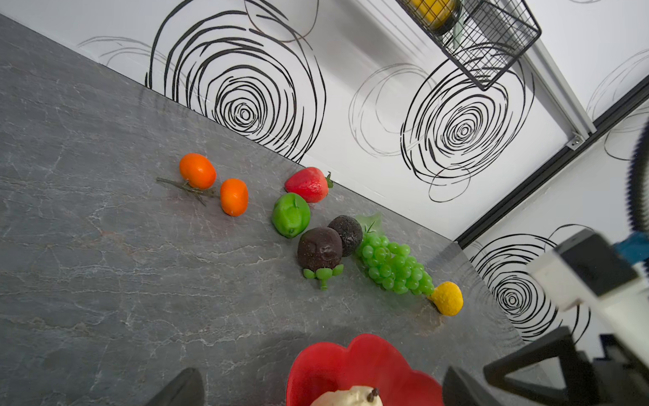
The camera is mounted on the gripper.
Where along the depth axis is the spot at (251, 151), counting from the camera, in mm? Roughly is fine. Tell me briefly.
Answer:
The spot at (251, 151) sits 509 mm from the camera.
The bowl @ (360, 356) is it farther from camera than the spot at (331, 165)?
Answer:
no
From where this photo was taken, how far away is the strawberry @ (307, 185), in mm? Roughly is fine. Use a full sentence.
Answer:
The range from the camera to the strawberry @ (307, 185) is 473 mm.
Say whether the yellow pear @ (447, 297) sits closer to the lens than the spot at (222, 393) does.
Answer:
no
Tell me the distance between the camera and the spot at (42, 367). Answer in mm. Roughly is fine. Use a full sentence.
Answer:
The spot at (42, 367) appears at a camera distance of 170 mm.
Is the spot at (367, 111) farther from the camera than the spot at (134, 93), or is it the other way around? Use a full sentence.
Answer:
Comparing how far the spot at (367, 111) and the spot at (134, 93) are from the camera, the farther is the spot at (367, 111).
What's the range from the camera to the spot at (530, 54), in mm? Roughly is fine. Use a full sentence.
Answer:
The spot at (530, 54) lies at roughly 568 mm from the camera.
